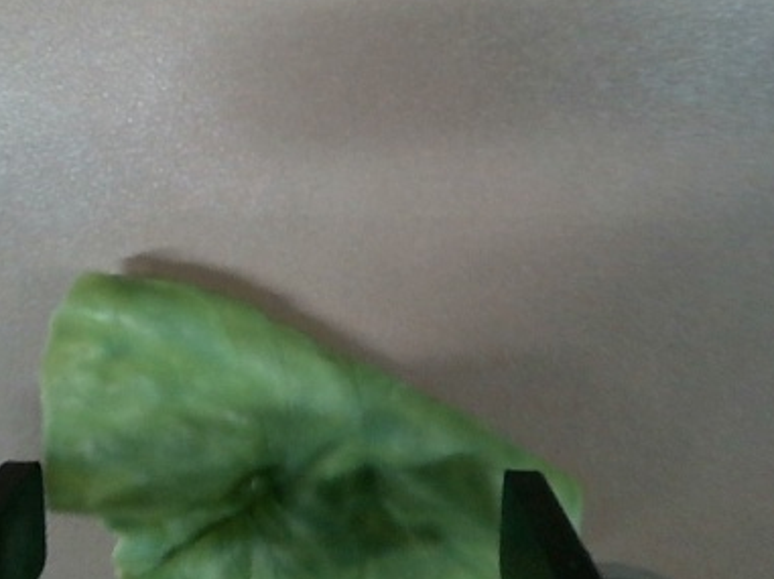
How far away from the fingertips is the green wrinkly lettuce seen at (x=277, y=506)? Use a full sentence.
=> The green wrinkly lettuce seen at (x=277, y=506) lies roughly 0.4 cm from the fingertips.
